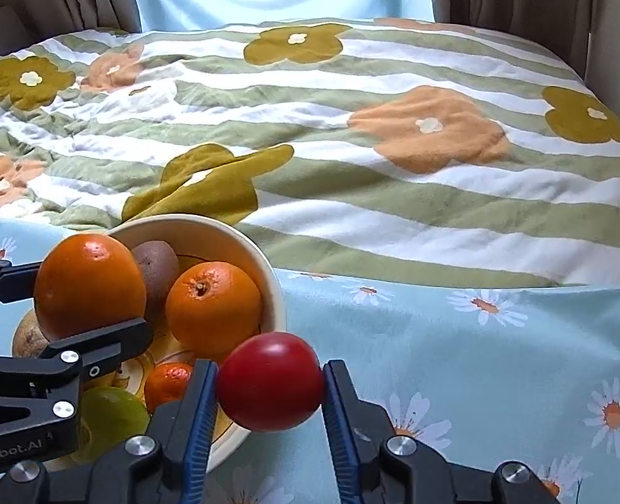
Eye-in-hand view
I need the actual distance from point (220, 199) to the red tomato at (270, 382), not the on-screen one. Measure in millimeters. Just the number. 493
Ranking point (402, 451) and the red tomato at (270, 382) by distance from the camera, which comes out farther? red tomato at (270, 382)
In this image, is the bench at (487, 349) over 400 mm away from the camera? No
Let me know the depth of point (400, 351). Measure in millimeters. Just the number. 230
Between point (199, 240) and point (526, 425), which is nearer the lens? point (526, 425)
